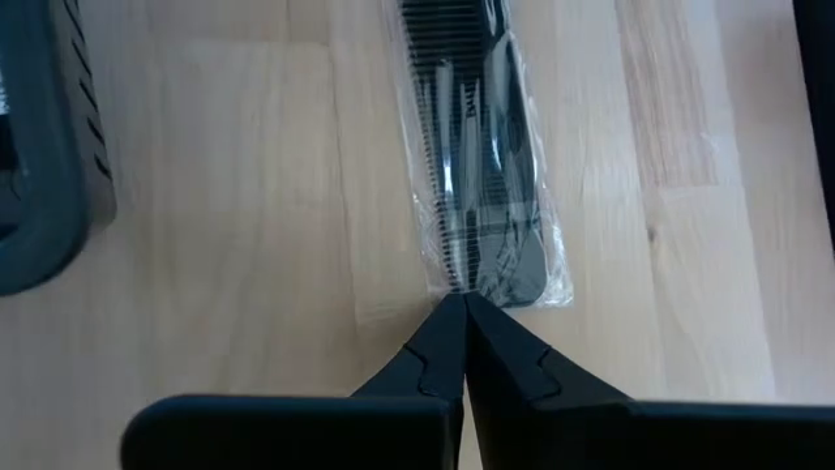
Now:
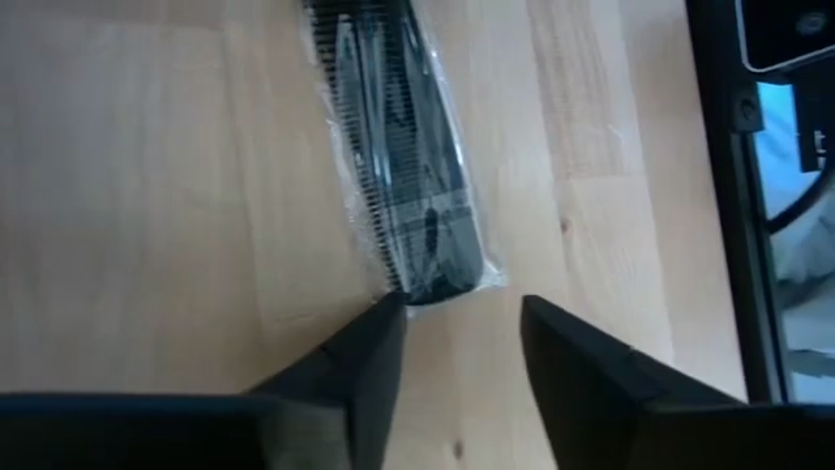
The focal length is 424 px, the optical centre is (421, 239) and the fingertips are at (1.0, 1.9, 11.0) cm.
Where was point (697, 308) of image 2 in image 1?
[803, 330]
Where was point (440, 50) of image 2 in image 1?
[527, 55]
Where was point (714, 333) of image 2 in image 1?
[824, 361]
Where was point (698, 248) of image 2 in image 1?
[805, 265]
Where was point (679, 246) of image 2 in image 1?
[781, 261]
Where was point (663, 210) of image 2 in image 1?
[763, 223]
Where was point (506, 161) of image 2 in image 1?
[591, 166]
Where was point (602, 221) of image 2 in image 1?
[693, 231]
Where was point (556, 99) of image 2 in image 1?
[645, 105]
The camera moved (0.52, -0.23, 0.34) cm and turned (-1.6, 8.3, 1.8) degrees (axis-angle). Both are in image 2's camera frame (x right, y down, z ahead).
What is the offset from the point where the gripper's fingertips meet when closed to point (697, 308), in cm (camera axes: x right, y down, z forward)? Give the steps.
Match in image 1: (803, 330)
Lens distortion: small
With the camera's turn undone = (803, 330) rotated by (1.6, -8.3, -1.8) degrees = (705, 299)
Shift in y = 299 - 308 = -9 px, too small to triangulate
Estimated depth ≈ 14.4 cm
Right of the camera = (x - centre x) · depth / focal length = (697 - 421) · 14.4 / 424 = 9.4 cm
Down from the camera = (y - centre y) · depth / focal length = (308 - 239) · 14.4 / 424 = 2.3 cm
Offset = (right, down, depth) - fingertips = (9.4, 2.3, 14.4) - (1.0, 1.9, 11.0) = (8.4, 0.4, 3.4) cm
Would the fingertips close on that exact spot? no
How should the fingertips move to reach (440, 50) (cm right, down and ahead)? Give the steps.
Match in image 1: (527, 55)
Lens distortion: small
With the camera's turn undone = (527, 55) rotated by (1.6, -8.3, -1.8) degrees = (459, 43)
Shift in x = 459 - 440 = 19 px
Pixels from centre = 459 - 421 = 38 px
Depth = (focal length · move right - pixels from centre · move ahead) / shift = (424 · 0.52 - 38 · 0.34) / 19 = (220.48 - 12.92) / 19 = 207.56 / 19 = 10.9 cm
Right of the camera = (x - centre x) · depth / focal length = (440 - 421) · 10.9 / 424 = 0.5 cm
Down from the camera = (y - centre y) · depth / focal length = (50 - 239) · 10.9 / 424 = -4.9 cm
Offset = (right, down, depth) - fingertips = (0.5, -4.9, 10.9) - (1.0, 1.9, 11.0) = (-0.5, -6.8, -0.1) cm
Would the fingertips close on that exact spot? no
